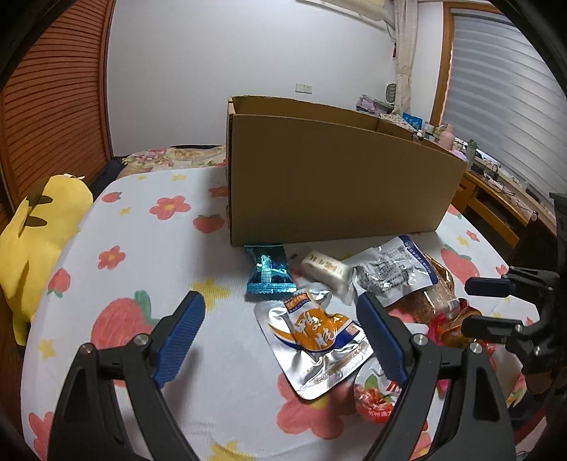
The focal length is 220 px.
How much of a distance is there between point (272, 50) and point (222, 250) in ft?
6.786

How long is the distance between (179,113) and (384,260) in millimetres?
2067

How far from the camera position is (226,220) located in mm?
240

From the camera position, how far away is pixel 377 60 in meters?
1.609

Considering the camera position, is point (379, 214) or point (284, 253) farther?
point (379, 214)

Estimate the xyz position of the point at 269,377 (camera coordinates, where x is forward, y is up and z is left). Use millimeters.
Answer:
(117, -90, 8)

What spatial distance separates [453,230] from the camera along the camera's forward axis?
0.974 ft

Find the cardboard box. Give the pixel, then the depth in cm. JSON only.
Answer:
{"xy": [337, 177], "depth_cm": 17.9}

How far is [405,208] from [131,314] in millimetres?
297

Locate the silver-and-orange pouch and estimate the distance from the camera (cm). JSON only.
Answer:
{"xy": [315, 340], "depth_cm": 13.0}

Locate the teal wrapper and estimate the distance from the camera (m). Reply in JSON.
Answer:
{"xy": [269, 270], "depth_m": 0.167}

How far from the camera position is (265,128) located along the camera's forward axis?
0.453 ft

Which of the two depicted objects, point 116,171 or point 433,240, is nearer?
point 433,240

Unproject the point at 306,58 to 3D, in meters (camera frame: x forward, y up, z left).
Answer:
(1.535, 1.657, -0.234)

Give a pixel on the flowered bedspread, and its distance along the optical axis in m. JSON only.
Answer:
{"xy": [142, 227], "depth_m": 0.211}

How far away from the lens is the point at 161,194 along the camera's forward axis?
0.271 meters

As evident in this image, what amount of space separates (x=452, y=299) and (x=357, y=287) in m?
0.099

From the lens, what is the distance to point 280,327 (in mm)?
146

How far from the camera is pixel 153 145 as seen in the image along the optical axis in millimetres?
1693

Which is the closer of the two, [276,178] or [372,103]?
[276,178]

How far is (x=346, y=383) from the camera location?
0.380ft
